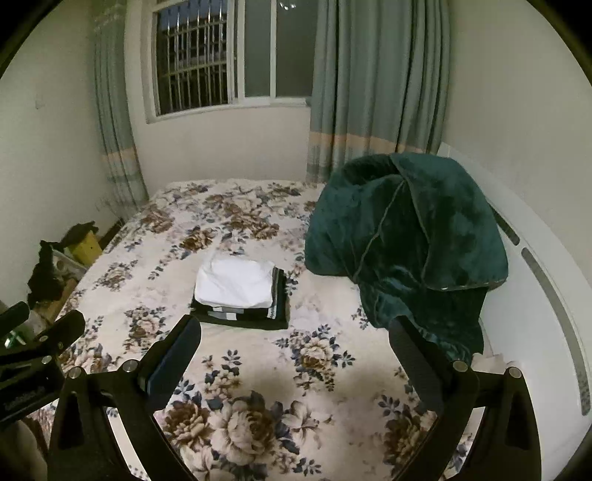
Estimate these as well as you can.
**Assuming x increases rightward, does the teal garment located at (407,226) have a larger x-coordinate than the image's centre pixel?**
yes

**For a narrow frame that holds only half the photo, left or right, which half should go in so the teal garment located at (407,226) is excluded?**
left

